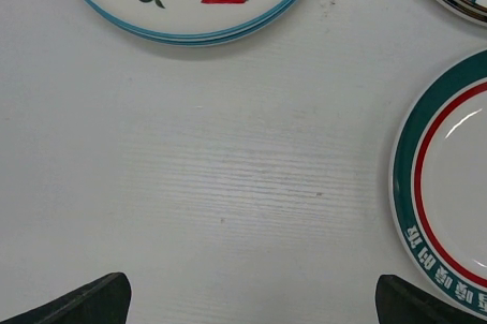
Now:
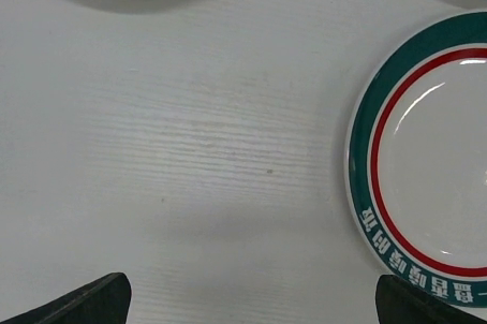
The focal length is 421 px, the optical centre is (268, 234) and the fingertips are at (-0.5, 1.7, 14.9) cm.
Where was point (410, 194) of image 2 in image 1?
[453, 213]
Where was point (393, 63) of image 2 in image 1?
[432, 93]
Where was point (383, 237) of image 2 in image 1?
[428, 254]
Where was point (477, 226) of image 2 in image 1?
out of view
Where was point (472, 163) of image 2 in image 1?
out of view
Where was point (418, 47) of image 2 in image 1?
[456, 78]
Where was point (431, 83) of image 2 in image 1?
[470, 109]
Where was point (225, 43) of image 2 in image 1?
[279, 82]
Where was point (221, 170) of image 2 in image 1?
[275, 193]
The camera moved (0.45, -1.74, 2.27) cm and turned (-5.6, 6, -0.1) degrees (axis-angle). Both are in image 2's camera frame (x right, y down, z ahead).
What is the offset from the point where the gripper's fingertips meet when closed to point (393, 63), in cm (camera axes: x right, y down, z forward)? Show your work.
In image 1: (432, 93)
Lens distortion: small, but the point shifts too little to triangulate reliably
Depth: about 26.7 cm
Right of the camera = (x - centre x) * depth / focal length = (393 - 268) * 26.7 / 421 = 7.9 cm
Down from the camera = (y - centre y) * depth / focal length = (63 - 234) * 26.7 / 421 = -10.8 cm
From the fingertips = (right, down, depth) - fingertips = (7.9, -10.8, 26.7) - (-0.5, 1.7, 14.9) = (8.4, -12.5, 11.8) cm
If I closed now, would that point be between the fingertips? no
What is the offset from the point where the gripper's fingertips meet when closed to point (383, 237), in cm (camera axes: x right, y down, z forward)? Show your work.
In image 1: (428, 254)
Lens distortion: small
Without the rotation = (428, 254) rotated by (5.6, -6, 0.1) degrees = (379, 213)
Shift in y = 213 - 237 = -24 px
Pixels from centre = 213 - 234 = -21 px
Depth = (focal length * move down - pixels from centre * move ahead) / shift = (421 * (-1.74) - (-21) * 2.27) / (-24) = (-732.54 - (-47.67)) / (-24) = -684.87 / (-24) = 28.5 cm
Right of the camera = (x - centre x) * depth / focal length = (383 - 268) * 28.5 / 421 = 7.8 cm
Down from the camera = (y - centre y) * depth / focal length = (237 - 234) * 28.5 / 421 = 0.2 cm
From the fingertips = (right, down, depth) - fingertips = (7.8, 0.2, 28.5) - (-0.5, 1.7, 14.9) = (8.3, -1.5, 13.6) cm
If I closed now, would that point be between the fingertips? no
